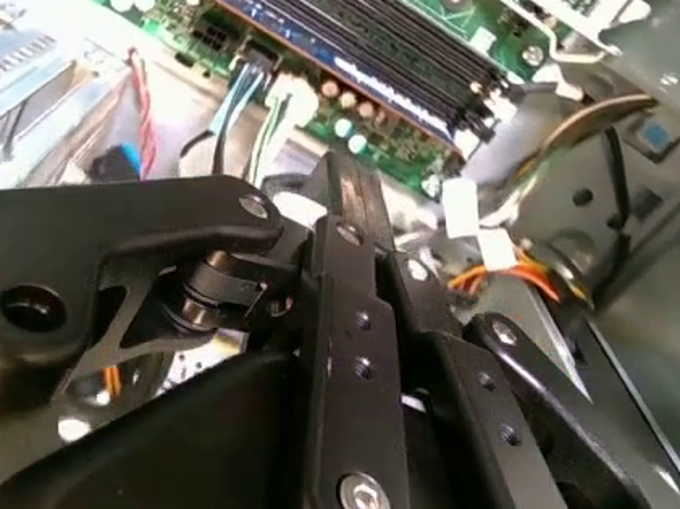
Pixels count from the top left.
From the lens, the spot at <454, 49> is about 10.4 inches away.
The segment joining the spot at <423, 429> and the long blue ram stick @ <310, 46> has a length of 7.3 inches.
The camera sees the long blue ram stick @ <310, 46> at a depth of 9.6 inches.
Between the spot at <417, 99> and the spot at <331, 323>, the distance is 7.9 inches.
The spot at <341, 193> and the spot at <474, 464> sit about 3.0 inches from each other.
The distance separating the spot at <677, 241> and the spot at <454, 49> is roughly 5.9 inches.
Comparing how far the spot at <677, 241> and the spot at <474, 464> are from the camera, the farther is the spot at <677, 241>.
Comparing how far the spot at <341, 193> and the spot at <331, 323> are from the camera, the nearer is the spot at <331, 323>.
